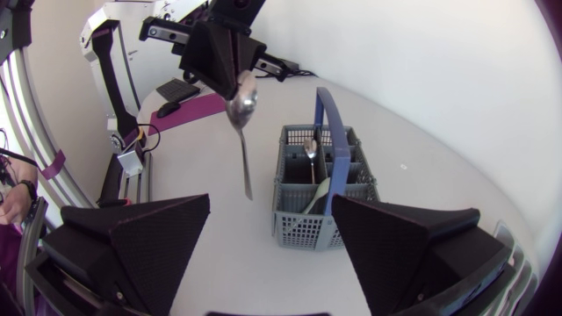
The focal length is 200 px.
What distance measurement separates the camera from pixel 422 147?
0.511 meters

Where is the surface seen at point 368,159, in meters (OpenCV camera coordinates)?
(0.255, 0.030, 0.491)

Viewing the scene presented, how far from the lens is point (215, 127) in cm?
67.1

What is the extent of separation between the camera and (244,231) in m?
0.351

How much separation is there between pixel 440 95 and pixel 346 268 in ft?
2.078

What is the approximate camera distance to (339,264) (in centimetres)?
28.1

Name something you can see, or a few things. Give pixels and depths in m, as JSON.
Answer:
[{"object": "basket", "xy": [302, 219], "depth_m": 0.250}, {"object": "metal spoon", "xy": [243, 111], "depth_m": 0.123}, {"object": "blue handle", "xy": [334, 122], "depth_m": 0.228}]

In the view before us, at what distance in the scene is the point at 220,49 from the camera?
0.423 feet

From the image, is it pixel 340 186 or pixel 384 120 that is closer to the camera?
pixel 340 186

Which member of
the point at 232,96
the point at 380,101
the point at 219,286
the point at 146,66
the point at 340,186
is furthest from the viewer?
the point at 146,66

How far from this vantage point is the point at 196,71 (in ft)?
0.499

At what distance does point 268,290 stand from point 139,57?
9.787ft

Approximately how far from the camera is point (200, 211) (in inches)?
3.51

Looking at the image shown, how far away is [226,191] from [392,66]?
74.4 centimetres

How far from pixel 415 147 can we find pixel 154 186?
77.5 cm

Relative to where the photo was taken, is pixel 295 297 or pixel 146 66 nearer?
pixel 295 297

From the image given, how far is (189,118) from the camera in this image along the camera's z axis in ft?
2.432

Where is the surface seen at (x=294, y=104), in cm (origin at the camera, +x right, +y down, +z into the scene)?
(8.6, -17.2, 78.0)
